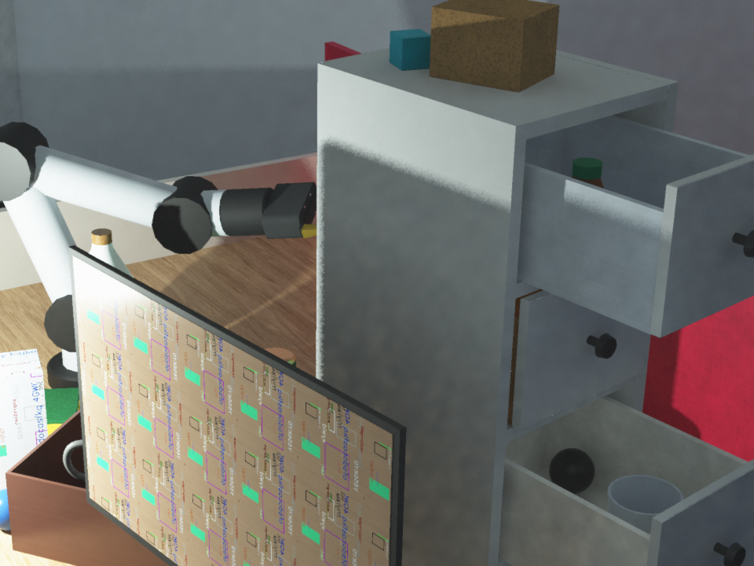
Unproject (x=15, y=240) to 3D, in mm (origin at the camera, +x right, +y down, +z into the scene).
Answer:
(-680, -79, 2641)

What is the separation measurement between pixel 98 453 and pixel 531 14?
0.749 meters

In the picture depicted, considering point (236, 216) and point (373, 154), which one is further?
point (236, 216)

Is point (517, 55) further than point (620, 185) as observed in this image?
No

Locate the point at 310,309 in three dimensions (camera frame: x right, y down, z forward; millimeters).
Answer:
(-123, 49, 2613)

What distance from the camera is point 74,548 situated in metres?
1.844

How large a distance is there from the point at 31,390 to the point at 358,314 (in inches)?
22.91

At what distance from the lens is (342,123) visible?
1.540 metres

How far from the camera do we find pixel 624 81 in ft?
4.941

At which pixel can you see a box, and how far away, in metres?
(494,42), 1.451 metres

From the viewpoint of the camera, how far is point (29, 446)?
1.979m

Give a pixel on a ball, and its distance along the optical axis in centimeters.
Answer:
[572,470], 166.0 centimeters

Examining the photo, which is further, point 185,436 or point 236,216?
point 236,216

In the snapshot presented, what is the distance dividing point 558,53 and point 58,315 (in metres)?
0.998

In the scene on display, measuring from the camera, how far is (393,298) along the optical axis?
61.10 inches

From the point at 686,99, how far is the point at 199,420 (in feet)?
9.190

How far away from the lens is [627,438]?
165.0 centimetres

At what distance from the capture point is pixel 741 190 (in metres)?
1.329

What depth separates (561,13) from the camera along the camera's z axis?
4.138m
